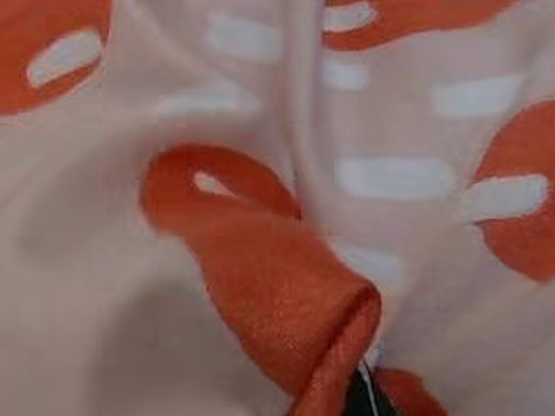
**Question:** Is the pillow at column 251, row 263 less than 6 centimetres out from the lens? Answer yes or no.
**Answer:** no

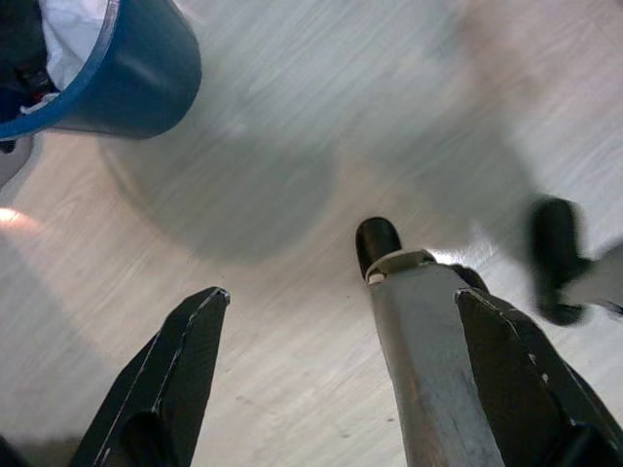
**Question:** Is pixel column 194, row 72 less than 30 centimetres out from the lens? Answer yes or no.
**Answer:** no

